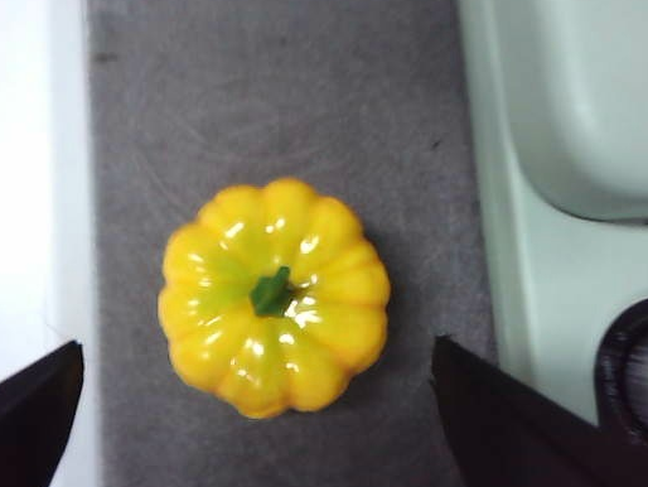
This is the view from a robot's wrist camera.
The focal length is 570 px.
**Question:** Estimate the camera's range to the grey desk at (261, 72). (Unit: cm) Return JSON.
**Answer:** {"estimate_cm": 24.0}

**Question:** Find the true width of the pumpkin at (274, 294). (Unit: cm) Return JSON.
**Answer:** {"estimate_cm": 7.4}

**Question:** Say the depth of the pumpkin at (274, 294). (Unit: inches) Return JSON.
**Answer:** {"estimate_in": 6.5}

